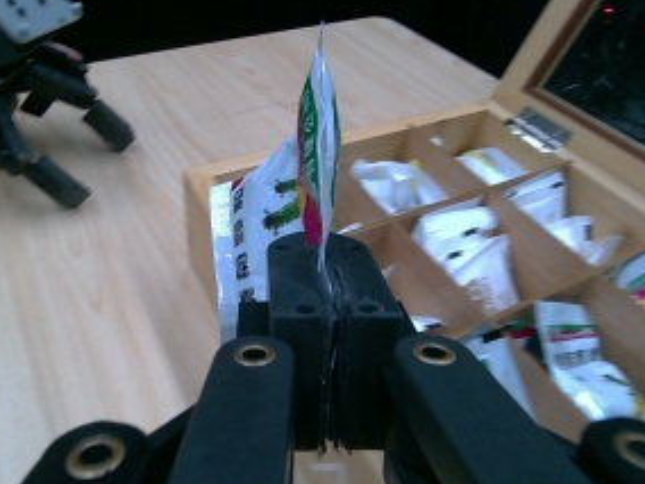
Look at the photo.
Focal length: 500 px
At what distance from the camera does the spot at pixel (x=155, y=282) appear (metres)?
0.296 m
Camera-to-spot at pixel (x=487, y=123) range (metres)?
0.356 m
In this picture, how far from the camera is the spot at pixel (x=605, y=303) (metres)?
0.243 m
Depth estimate for the spot at pixel (x=71, y=289), please. (Unit: metres)
0.283 m
How far away does the spot at pixel (x=91, y=366) sit from the point where this was shot (metres)?
0.250 m
Estimate the camera's range to the spot at pixel (x=530, y=146). (Unit: metres)
0.333 m
